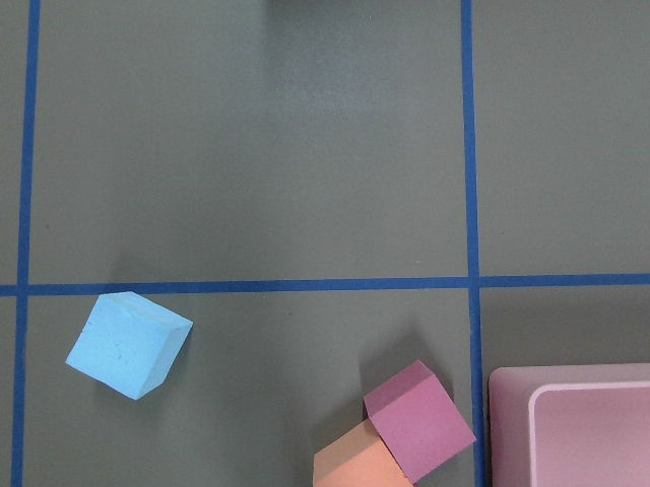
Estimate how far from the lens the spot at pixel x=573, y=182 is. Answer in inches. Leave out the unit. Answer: 16.6
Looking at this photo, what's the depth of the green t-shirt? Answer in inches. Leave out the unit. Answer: green t-shirt not visible
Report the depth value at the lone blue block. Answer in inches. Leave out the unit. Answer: 14.0
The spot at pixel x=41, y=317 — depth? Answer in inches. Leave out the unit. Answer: 16.4
